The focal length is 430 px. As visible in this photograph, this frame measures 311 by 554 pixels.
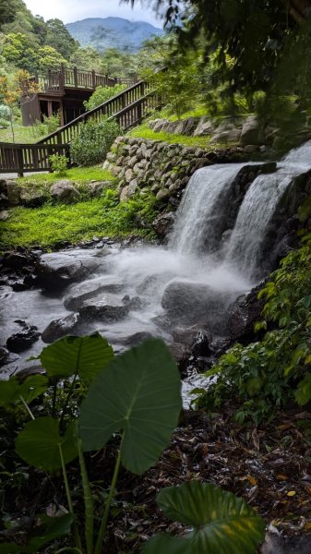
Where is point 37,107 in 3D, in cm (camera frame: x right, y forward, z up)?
(-499, 1803, 715)

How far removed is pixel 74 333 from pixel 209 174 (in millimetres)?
4560

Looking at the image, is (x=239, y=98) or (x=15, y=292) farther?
(x=15, y=292)

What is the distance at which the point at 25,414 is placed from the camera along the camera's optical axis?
98.1 inches

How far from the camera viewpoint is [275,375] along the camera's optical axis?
2.73m

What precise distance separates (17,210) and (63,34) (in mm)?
4236

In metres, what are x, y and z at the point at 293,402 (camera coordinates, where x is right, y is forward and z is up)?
(0.88, 2.74, -0.80)

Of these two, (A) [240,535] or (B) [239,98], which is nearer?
(A) [240,535]

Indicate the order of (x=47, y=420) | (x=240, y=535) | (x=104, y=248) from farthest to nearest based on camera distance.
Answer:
(x=104, y=248) > (x=47, y=420) > (x=240, y=535)

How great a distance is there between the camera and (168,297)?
6.21m

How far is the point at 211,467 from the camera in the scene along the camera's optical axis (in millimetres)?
2258

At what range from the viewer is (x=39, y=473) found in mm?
2164

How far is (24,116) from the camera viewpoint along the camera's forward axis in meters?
19.2

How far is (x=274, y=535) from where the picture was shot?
1662 mm

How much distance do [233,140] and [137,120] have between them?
19.2ft

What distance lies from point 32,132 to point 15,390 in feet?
56.4

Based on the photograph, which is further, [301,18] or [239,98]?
[239,98]

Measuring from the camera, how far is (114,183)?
38.0ft

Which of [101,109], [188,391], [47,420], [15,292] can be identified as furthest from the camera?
[101,109]

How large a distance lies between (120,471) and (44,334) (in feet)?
12.1

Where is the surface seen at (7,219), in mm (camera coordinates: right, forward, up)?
(-3594, 10398, 1404)

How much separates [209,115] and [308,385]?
188 centimetres

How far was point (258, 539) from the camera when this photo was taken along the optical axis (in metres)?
1.17
